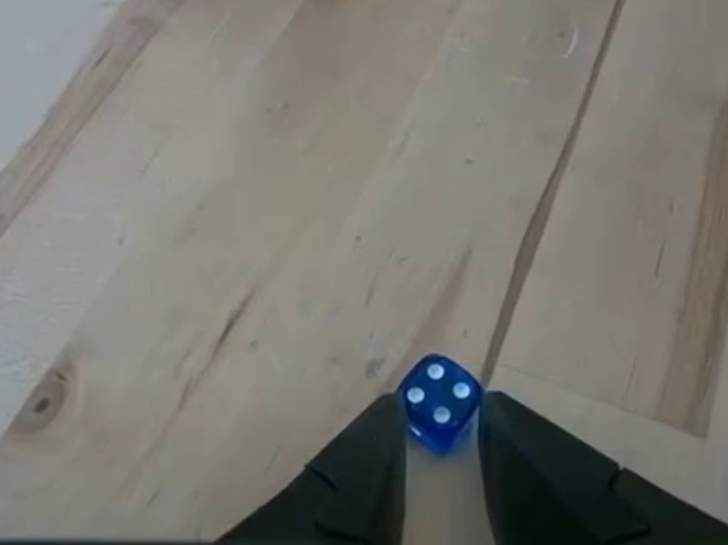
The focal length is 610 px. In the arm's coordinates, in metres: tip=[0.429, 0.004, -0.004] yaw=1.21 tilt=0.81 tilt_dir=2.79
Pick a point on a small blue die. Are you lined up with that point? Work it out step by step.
Small blue die: pixel (438, 402)
Going straight down, the gripper lands at: (443, 418)
Offset right in the picture: about -0.001 m
Offset up in the picture: about 0.003 m
Picture right, in the arm's axes = (cos(yaw), sin(yaw)) = (cos(1.21), sin(1.21)) = (0.353, 0.936)
Picture up, in the arm's axes = (-sin(yaw), cos(yaw)) = (-0.936, 0.353)
Move = offset right * picture right + offset up * picture up = -0.001 * (0.353, 0.936) + 0.003 * (-0.936, 0.353) = (-0.003, 0.000) m
Target = tip + move = (0.429, 0.004) + (-0.003, 0.000) = (0.426, 0.004) m
Length of the move = sqrt((-0.003)^2 + 0.000^2) = 0.003 m
Lined up (within 0.02 m)? 0.003 < 0.02, so yes
